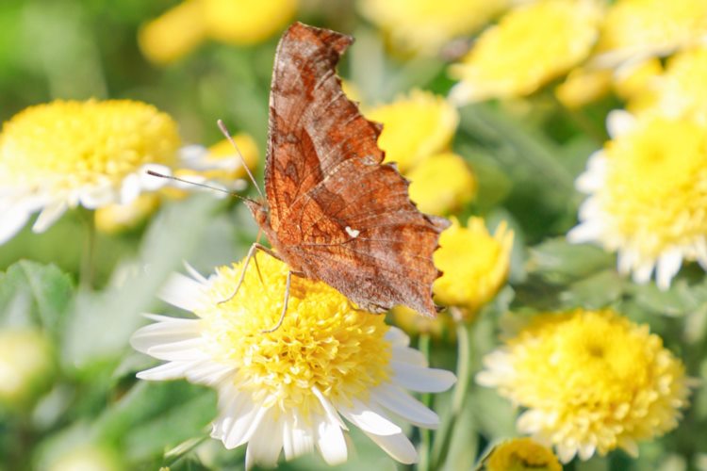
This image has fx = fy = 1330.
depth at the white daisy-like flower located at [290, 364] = 6 inches
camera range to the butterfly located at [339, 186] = 6 inches
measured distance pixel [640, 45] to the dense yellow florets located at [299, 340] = 4 inches
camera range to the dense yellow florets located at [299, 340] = 6 inches
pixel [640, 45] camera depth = 8 inches
